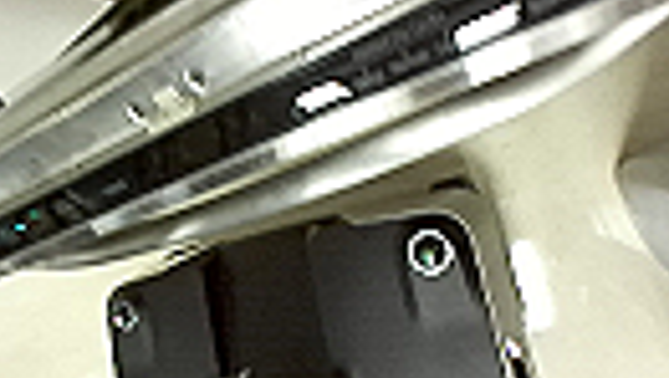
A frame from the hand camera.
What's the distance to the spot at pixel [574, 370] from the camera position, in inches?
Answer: I'd say 30.9 inches.
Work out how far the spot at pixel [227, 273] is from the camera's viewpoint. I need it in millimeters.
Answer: Its depth is about 768 millimeters.
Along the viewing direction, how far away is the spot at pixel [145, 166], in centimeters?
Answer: About 28.6 centimeters.
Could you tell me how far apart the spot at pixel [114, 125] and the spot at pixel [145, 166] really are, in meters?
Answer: 0.032 meters or so.
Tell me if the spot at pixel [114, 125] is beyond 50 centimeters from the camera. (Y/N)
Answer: N
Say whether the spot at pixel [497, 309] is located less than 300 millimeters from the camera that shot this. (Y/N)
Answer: N
